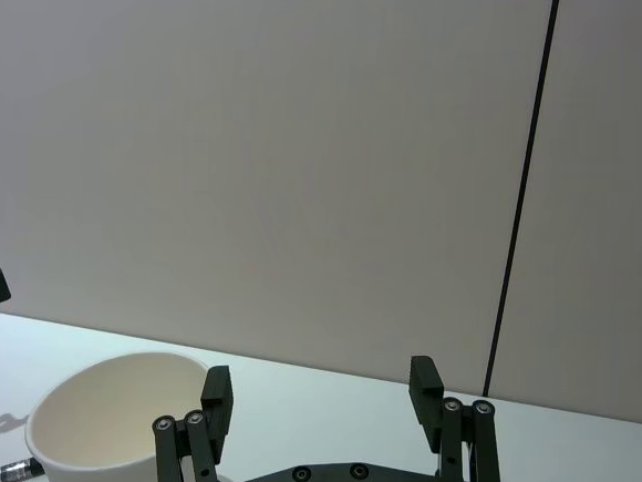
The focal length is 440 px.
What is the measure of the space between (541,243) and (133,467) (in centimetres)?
31.4

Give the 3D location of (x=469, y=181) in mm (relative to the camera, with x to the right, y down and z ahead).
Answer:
(115, -46, 341)

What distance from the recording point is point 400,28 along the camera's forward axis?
1.037 feet

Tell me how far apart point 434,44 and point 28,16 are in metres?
0.362

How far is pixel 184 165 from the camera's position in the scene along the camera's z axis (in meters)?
0.401

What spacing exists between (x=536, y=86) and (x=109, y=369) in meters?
0.334

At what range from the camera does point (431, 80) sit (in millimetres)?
323

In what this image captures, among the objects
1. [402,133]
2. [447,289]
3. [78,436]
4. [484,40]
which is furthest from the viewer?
[447,289]

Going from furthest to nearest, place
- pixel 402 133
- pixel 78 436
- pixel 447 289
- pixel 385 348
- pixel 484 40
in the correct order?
1. pixel 385 348
2. pixel 447 289
3. pixel 402 133
4. pixel 484 40
5. pixel 78 436

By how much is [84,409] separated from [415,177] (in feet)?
0.907

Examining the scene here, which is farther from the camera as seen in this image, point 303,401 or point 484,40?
point 303,401

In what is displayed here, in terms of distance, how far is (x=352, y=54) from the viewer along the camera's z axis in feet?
1.086

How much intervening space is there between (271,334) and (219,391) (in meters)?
0.299

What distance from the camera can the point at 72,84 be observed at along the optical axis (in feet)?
1.319

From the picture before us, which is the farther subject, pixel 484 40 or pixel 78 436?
pixel 484 40

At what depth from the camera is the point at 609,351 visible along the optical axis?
0.356 metres

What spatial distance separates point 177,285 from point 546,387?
1.189ft

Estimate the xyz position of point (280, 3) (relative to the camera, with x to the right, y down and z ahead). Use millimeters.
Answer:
(-31, -181, 331)

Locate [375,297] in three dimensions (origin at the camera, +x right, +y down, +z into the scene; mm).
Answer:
(49, 51, 396)

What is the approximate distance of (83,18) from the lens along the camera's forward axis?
377 millimetres

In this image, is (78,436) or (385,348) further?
(385,348)

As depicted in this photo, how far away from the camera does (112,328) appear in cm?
49.2

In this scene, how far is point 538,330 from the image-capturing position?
0.367 meters
